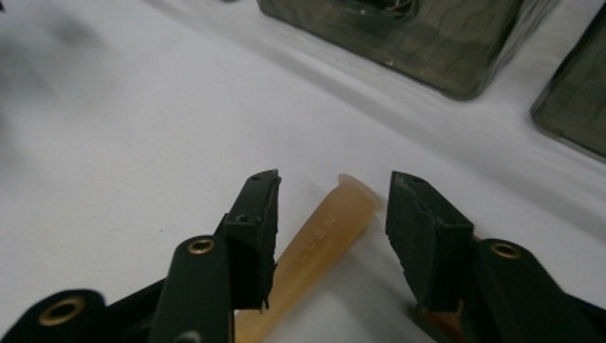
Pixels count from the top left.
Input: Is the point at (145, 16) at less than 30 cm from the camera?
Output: yep
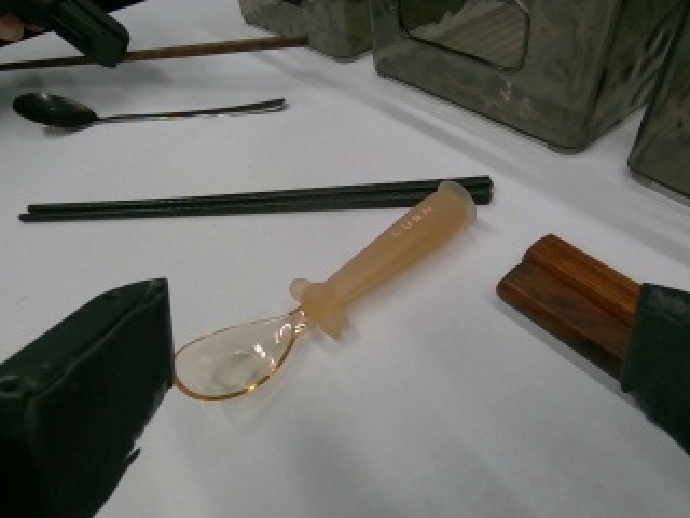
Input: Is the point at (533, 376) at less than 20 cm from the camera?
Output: yep
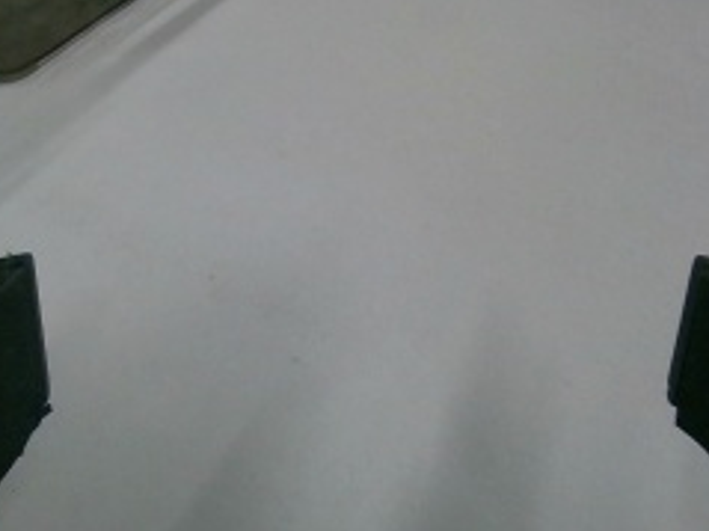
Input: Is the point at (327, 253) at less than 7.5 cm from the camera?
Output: nope
